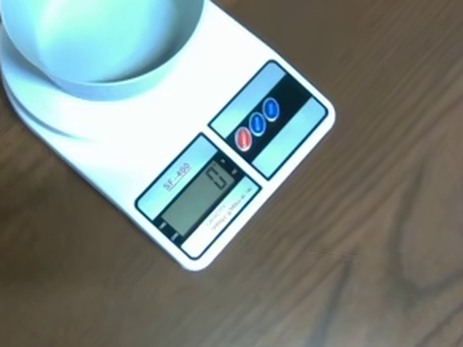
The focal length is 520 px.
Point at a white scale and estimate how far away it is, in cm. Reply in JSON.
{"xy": [187, 151], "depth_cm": 34.1}
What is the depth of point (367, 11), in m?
0.387
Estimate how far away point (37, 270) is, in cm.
34.5
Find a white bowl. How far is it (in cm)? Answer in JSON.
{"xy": [102, 3], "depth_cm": 34.4}
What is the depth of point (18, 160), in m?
0.363
